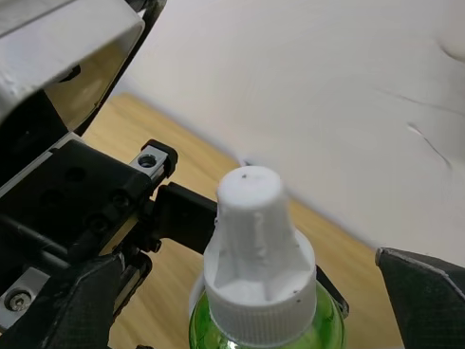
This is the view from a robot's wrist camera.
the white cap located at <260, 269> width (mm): 29
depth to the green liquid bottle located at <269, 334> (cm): 9.6
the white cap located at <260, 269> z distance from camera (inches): 3.5
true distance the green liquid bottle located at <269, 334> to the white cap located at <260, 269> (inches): 0.8
